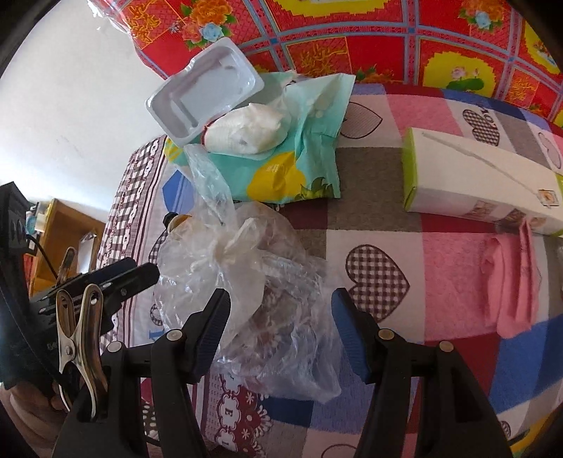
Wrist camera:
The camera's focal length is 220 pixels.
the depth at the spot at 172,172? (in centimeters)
25.2
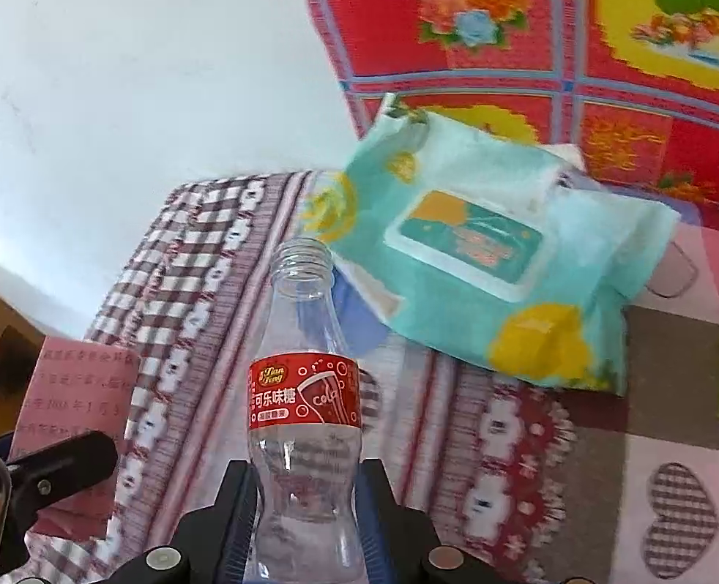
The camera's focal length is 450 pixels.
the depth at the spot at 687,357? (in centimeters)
20.6
